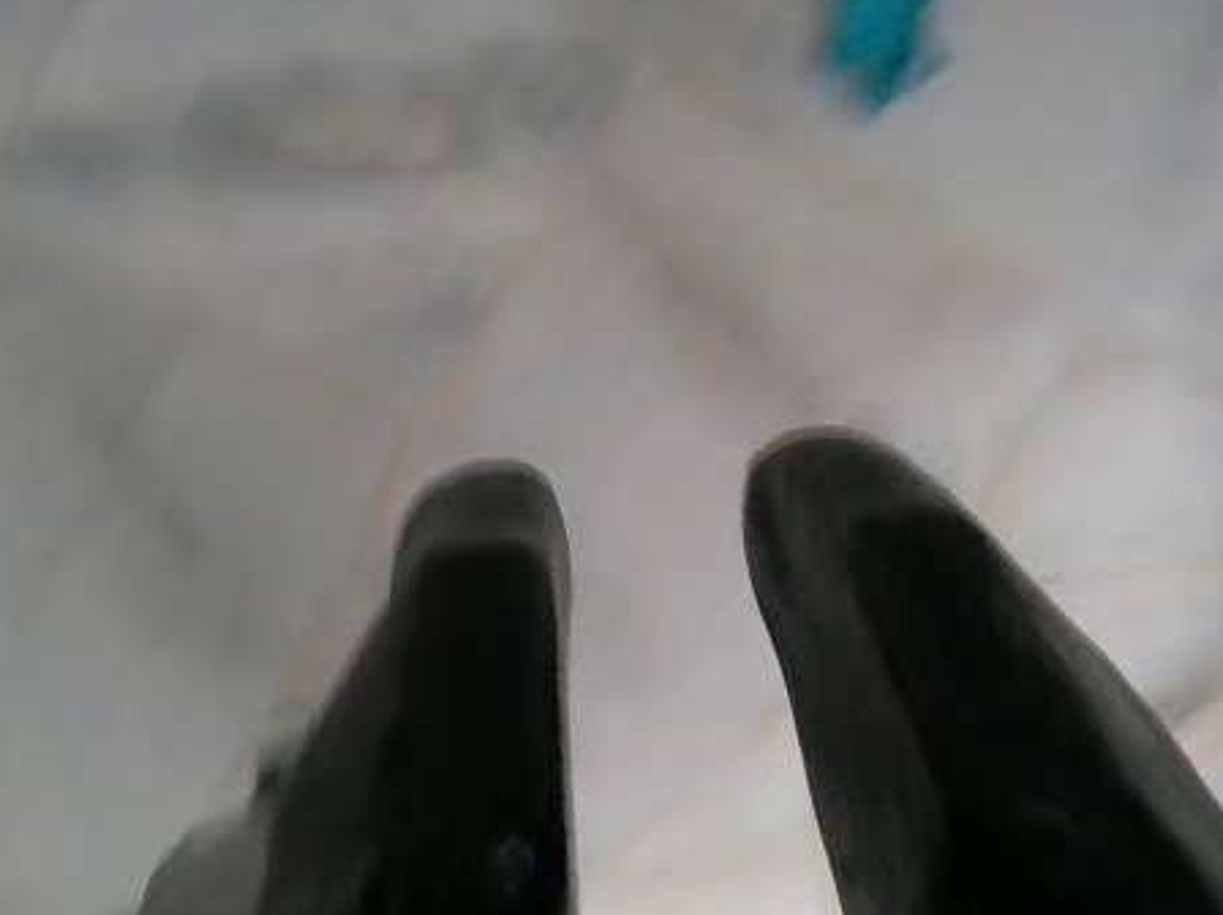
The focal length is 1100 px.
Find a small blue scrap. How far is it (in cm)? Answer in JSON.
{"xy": [875, 17], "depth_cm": 60.7}
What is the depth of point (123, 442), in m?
0.660
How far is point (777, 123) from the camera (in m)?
0.628
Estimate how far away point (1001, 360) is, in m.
0.623
